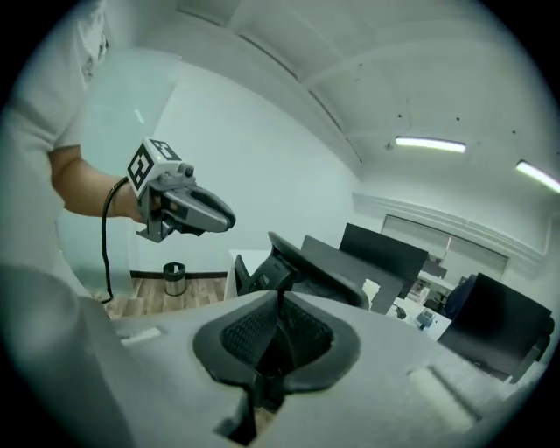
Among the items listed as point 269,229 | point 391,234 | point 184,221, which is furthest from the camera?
point 391,234

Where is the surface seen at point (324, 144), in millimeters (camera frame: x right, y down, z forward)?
(974, -1745, 2560)

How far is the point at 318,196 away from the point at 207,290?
2655 mm

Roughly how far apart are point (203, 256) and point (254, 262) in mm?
1050

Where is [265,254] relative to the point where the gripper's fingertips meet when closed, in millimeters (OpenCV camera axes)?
(-134, 244, 1166)

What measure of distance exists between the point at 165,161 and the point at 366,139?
4548 millimetres

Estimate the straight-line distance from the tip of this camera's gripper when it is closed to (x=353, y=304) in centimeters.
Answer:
18.0

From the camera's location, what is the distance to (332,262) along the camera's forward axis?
1.001 m

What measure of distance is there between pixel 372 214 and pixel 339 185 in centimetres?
166.7

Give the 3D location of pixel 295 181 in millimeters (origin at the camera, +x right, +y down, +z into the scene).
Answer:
(276, -761, 2279)

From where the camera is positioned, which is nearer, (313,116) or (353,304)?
(353,304)

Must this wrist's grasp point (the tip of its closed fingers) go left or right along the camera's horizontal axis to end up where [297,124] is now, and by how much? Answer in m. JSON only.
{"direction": "right", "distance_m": 0.333}

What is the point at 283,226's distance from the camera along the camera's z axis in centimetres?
236.1

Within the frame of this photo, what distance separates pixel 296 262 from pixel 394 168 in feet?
15.646

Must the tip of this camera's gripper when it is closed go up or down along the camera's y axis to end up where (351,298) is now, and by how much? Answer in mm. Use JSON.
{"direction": "down", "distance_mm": 73}

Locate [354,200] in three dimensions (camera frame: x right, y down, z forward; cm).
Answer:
(245.0, -76.2, 393.3)

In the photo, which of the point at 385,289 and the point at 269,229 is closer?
the point at 385,289

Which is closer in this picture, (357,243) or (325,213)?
(357,243)

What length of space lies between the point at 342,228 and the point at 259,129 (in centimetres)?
336.9

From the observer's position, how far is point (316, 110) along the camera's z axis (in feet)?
7.372

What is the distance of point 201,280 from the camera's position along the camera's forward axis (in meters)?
1.701

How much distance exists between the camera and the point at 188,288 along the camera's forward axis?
1.462 m

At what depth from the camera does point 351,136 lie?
9.695 ft

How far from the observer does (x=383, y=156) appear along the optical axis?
3.258 metres

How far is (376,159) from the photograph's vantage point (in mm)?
3487

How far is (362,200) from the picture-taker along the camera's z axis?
3.758 meters

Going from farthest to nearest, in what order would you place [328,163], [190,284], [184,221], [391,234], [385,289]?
[391,234], [328,163], [190,284], [385,289], [184,221]
